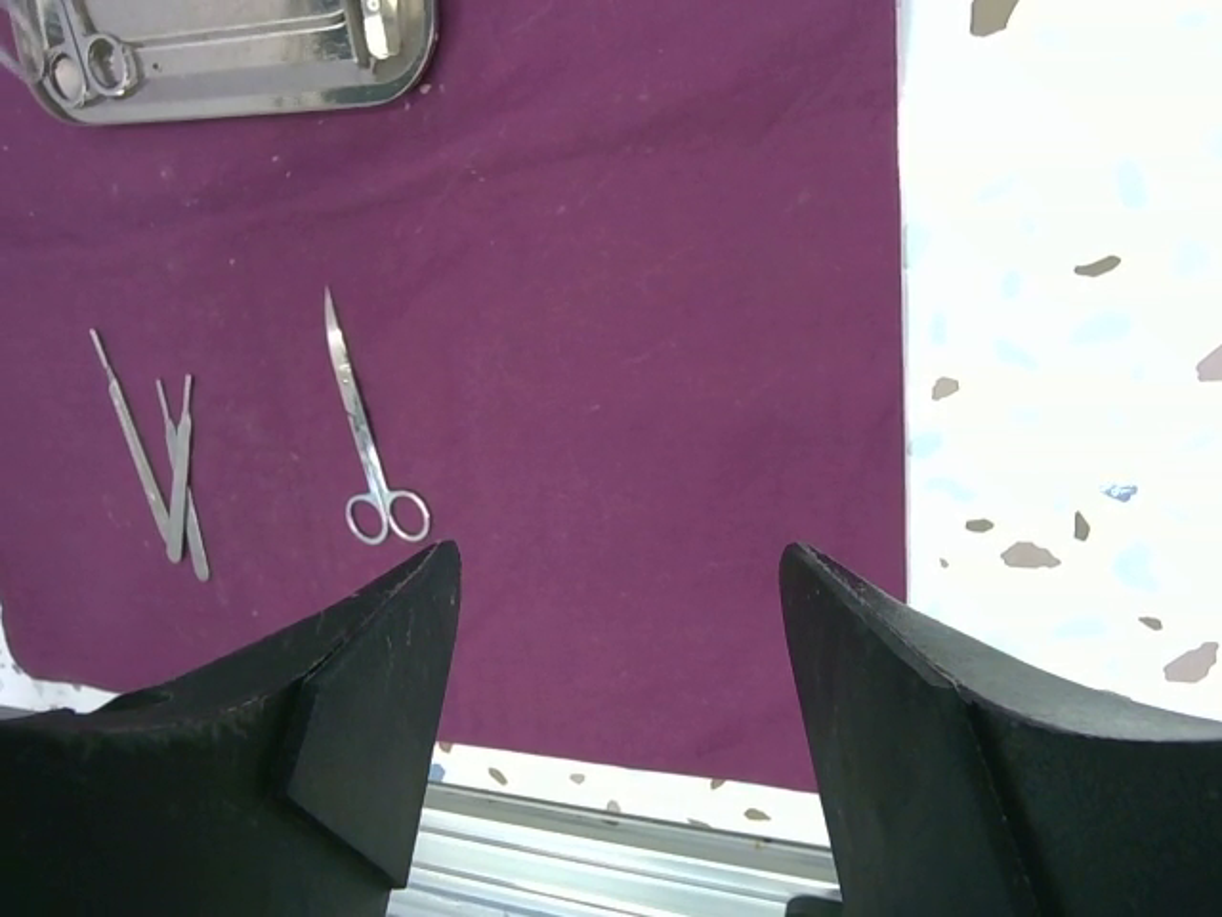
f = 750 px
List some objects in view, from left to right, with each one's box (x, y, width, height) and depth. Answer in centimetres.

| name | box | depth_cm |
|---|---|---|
| silver metal tray | [8, 0, 429, 124] | 37.2 |
| silver scissors | [44, 0, 95, 109] | 37.3 |
| silver scissors | [90, 331, 120, 250] | 45.5 |
| silver metal instrument | [90, 329, 78, 210] | 45.4 |
| silver metal instrument | [157, 380, 53, 201] | 45.1 |
| silver metal instrument | [166, 374, 27, 190] | 43.5 |
| silver scissors | [325, 288, 107, 258] | 39.4 |
| silver metal tray | [390, 783, 450, 134] | 44.6 |

